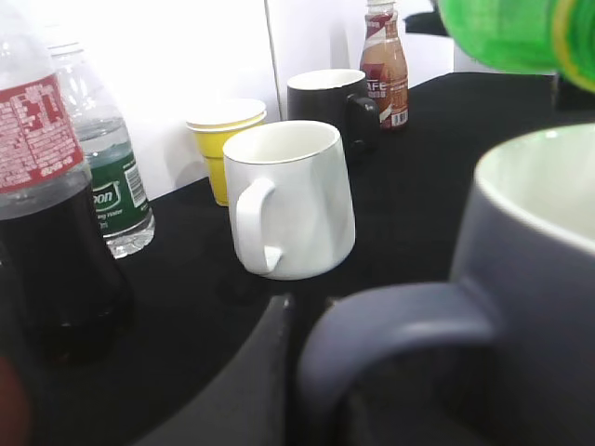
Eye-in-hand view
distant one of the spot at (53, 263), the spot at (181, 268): spot at (181, 268)
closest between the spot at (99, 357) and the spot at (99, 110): spot at (99, 357)
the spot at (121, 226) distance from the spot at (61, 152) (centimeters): 13
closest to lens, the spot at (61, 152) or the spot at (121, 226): spot at (61, 152)
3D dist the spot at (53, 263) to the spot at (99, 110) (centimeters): 13
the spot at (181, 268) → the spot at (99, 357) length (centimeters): 9
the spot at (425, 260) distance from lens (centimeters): 30
